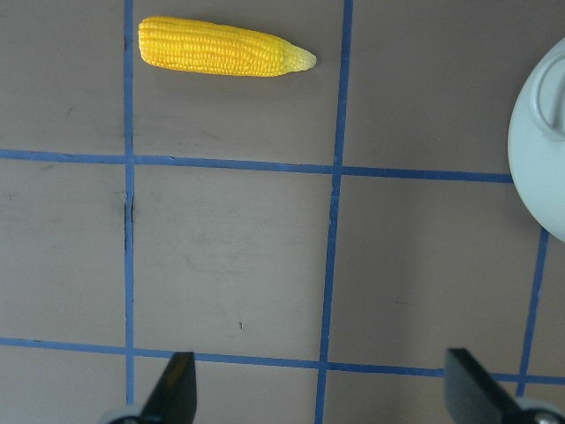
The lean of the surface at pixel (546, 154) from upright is 8 deg.
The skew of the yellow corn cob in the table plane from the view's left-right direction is 7 deg.
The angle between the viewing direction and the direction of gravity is 9 deg.
